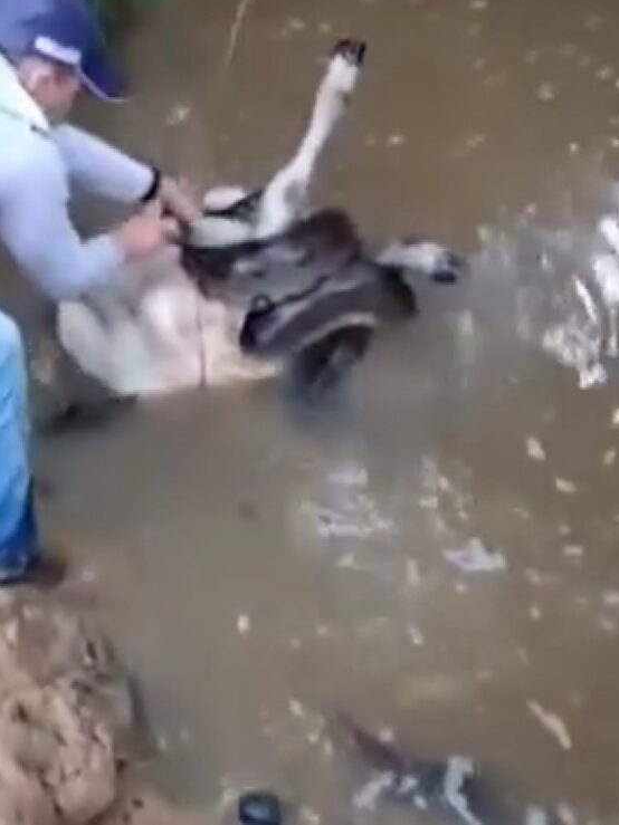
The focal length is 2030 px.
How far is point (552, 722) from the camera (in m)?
2.42
